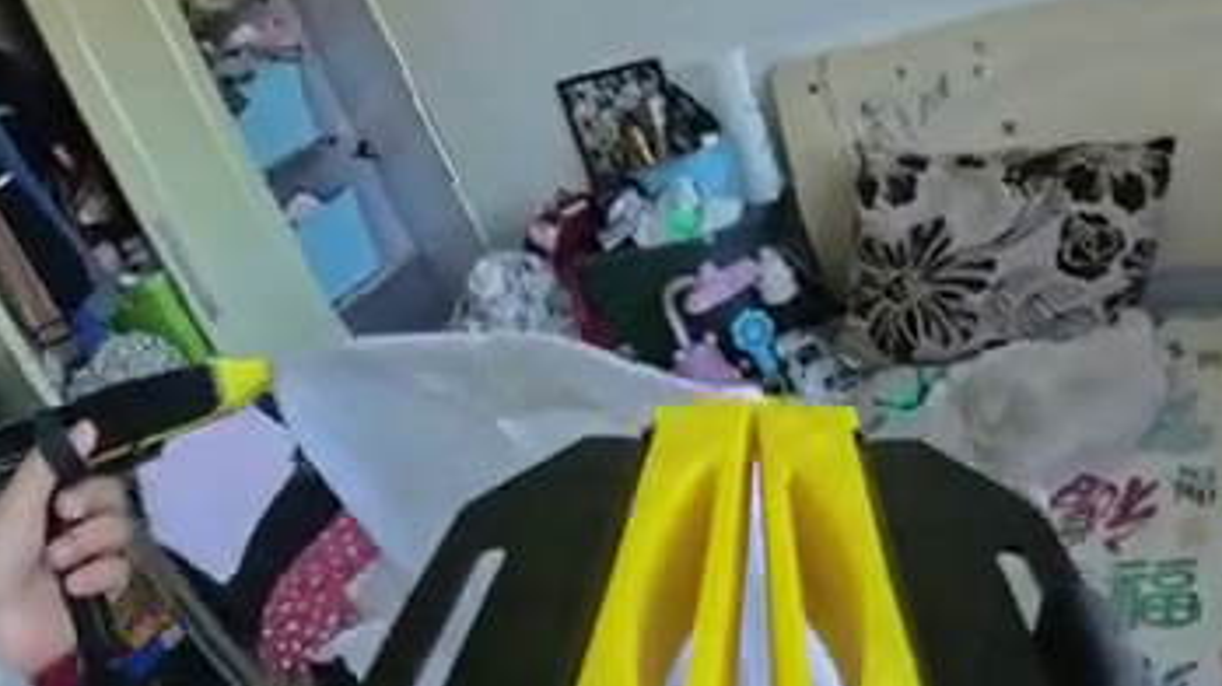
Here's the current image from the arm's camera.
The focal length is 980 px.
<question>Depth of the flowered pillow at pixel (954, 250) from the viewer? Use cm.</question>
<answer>165</answer>
